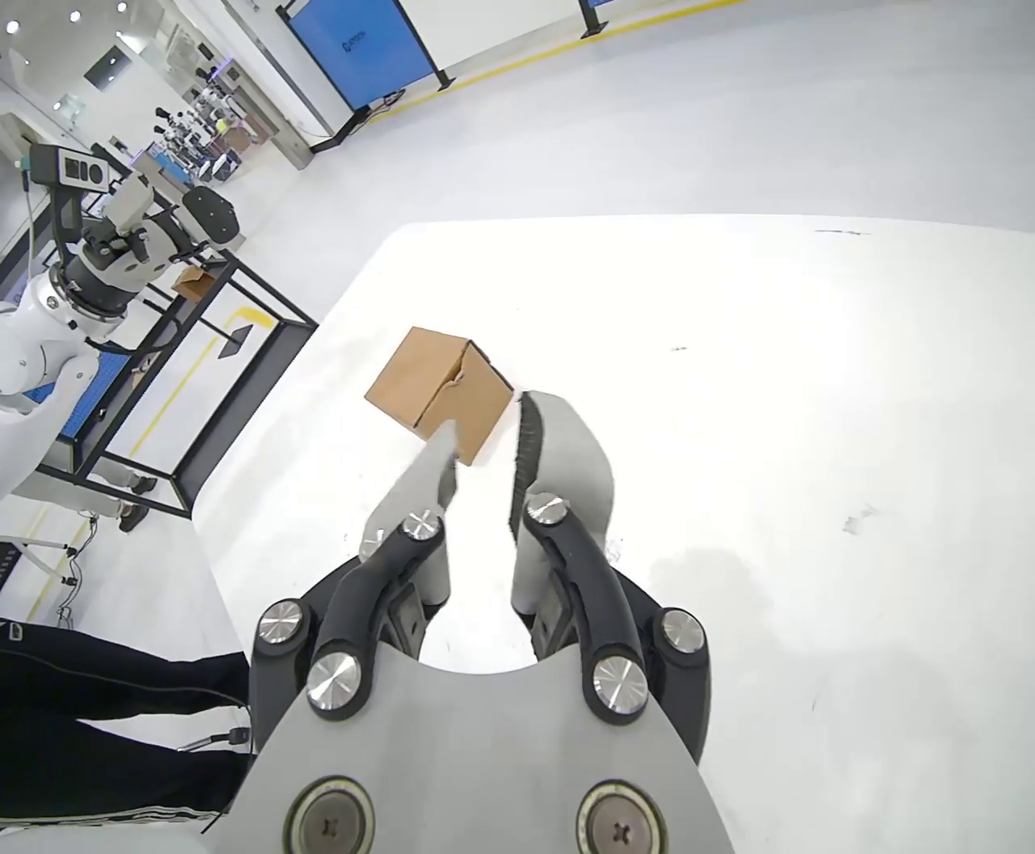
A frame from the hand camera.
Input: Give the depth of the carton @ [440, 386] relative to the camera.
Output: About 306 mm from the camera.
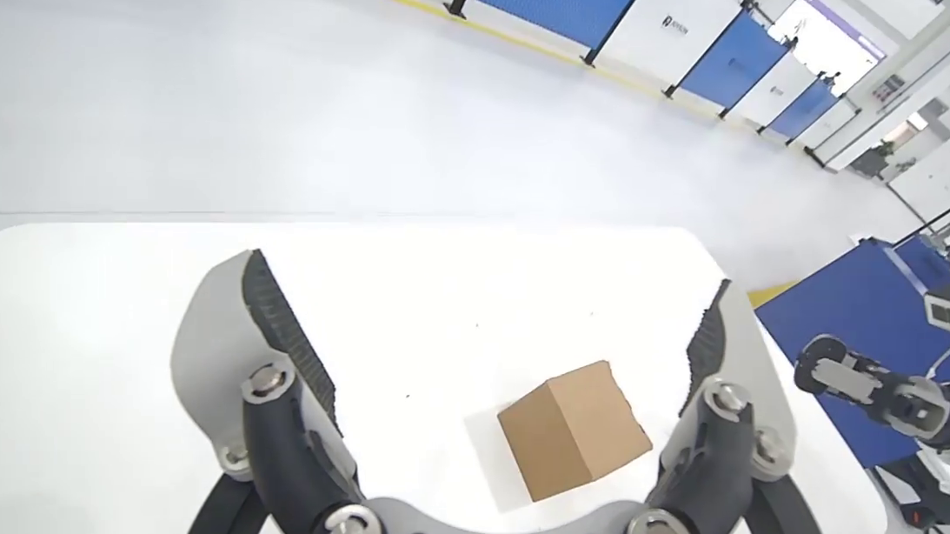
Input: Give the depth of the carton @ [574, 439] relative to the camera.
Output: About 316 mm from the camera.
